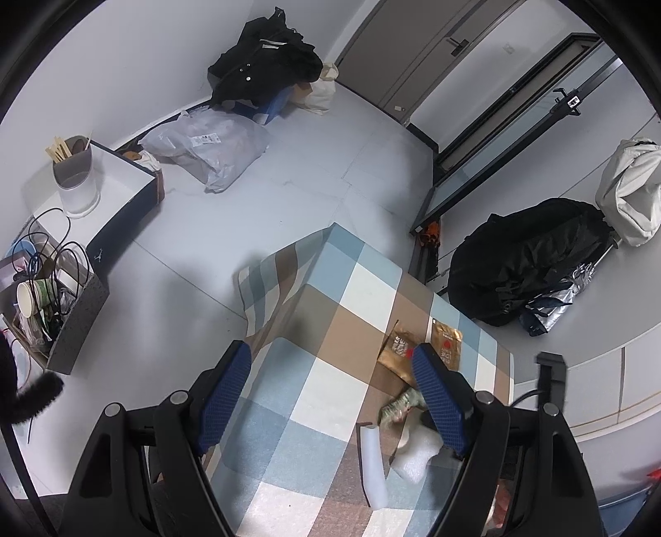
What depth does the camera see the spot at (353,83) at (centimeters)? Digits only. 175.6
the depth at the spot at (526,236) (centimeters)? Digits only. 44.0
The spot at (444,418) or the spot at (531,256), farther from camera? spot at (531,256)
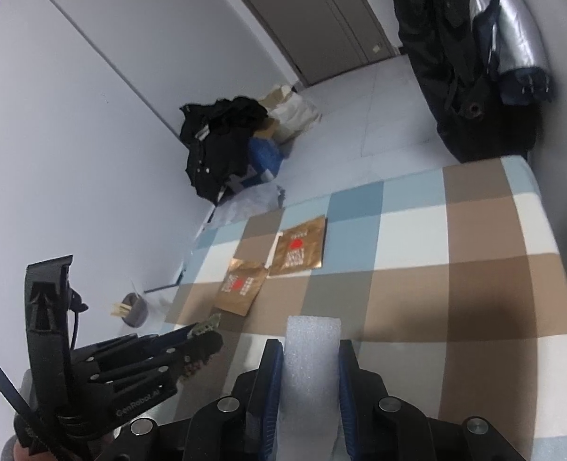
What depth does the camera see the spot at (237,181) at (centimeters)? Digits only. 146.6
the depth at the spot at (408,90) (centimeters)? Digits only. 133.1
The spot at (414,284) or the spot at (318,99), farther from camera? spot at (318,99)
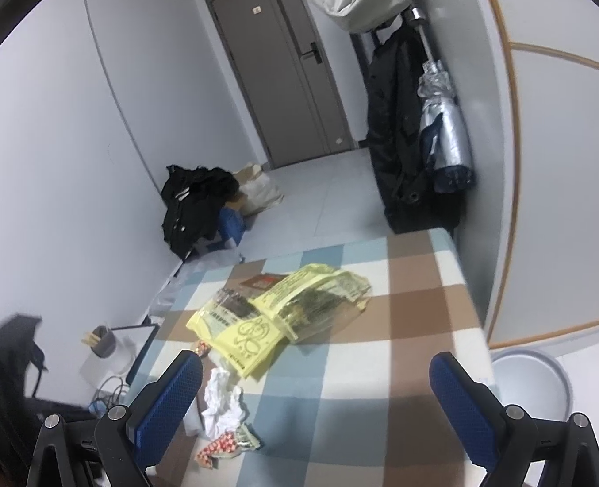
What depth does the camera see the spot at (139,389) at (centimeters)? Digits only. 28.6
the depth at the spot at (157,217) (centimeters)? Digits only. 128.2
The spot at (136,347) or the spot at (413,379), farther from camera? spot at (136,347)
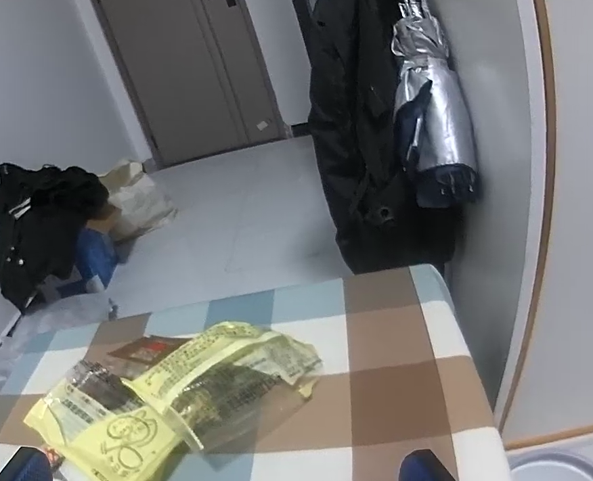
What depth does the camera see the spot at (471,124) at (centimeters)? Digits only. 40.0
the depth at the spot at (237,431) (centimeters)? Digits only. 22.6
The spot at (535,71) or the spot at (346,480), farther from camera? spot at (535,71)
